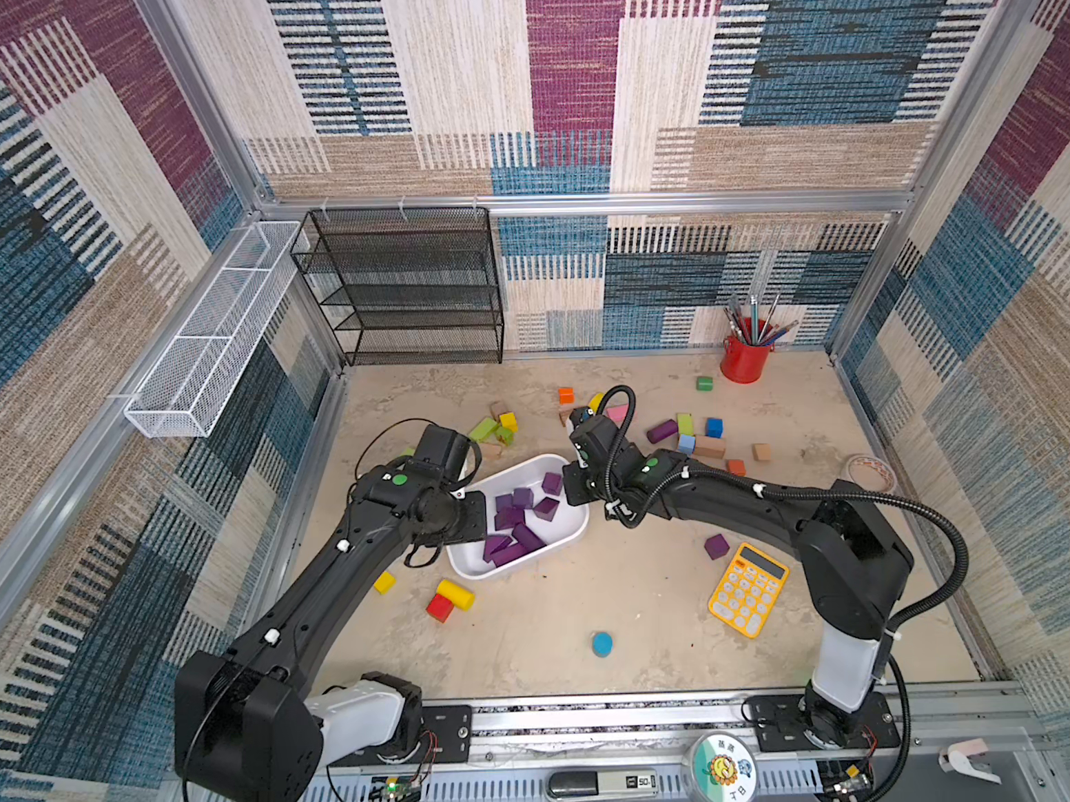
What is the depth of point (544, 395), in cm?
116.0
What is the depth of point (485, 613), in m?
0.858
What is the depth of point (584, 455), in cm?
71.2
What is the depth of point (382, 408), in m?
1.138
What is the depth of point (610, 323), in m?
1.214
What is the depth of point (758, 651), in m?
0.822
